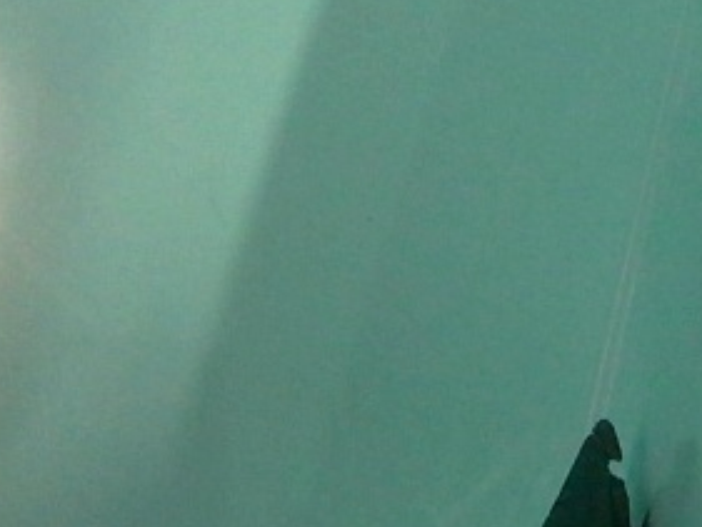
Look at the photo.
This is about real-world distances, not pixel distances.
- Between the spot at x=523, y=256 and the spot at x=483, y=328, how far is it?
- 13 millimeters
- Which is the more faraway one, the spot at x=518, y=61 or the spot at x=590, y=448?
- the spot at x=518, y=61
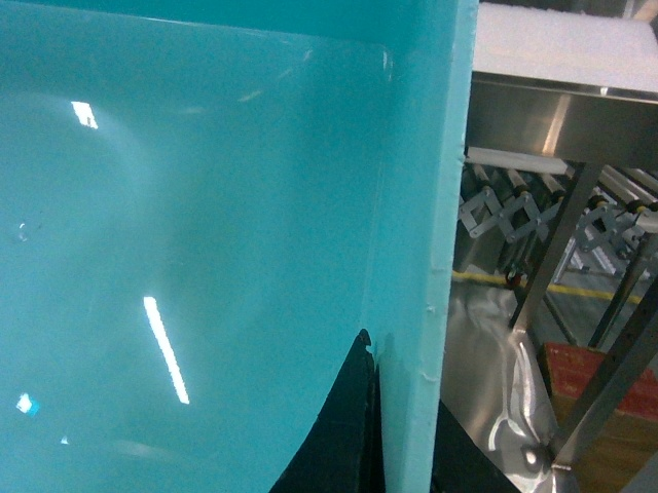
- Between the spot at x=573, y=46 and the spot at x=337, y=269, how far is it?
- 542 millimeters
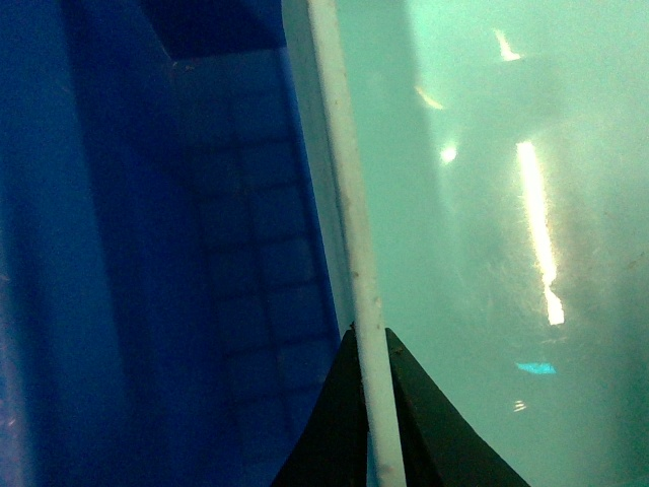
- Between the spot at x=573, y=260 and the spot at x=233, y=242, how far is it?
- 176 millimeters
